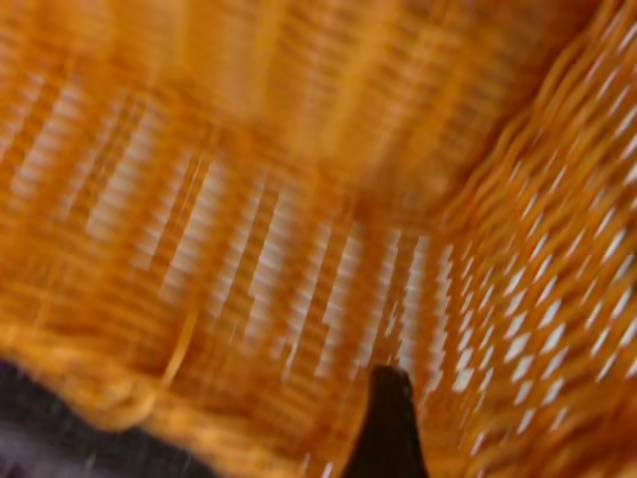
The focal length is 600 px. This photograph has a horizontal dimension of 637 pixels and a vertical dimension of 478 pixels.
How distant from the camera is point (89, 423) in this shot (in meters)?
0.261

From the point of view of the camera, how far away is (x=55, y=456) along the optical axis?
9.83 inches

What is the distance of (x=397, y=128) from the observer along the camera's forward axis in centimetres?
18.5

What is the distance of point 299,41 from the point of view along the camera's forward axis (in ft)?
0.565

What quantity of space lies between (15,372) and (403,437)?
21.1cm

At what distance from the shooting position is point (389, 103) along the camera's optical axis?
0.585 feet

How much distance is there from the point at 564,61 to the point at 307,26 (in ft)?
0.222

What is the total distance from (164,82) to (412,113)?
0.083m

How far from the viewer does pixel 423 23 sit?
0.156 m

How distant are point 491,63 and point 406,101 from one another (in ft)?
0.087

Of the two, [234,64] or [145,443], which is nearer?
[234,64]

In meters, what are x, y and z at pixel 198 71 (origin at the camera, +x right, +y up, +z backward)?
(-0.036, 0.055, -0.194)

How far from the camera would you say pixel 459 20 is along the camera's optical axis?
0.152 meters

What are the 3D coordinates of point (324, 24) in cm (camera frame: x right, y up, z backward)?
(0.3, 6.0, -16.5)

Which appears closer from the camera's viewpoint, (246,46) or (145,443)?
(246,46)

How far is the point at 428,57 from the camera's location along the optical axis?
163 mm

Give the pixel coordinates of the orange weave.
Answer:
[299,199]

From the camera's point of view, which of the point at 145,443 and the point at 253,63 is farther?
the point at 145,443
